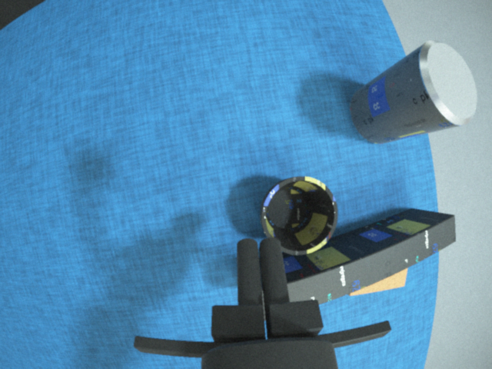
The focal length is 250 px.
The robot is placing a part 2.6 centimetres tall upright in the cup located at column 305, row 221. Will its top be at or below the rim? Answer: Yes
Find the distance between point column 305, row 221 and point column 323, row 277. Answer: Approx. 7.0 centimetres
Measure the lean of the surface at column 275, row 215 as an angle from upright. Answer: Approx. 90 deg
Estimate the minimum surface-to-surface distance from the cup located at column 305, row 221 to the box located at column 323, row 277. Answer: Approx. 1.1 centimetres
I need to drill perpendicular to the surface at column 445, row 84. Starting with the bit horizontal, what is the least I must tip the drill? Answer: Approx. 90 deg
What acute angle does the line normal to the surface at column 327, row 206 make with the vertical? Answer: Approx. 87 deg
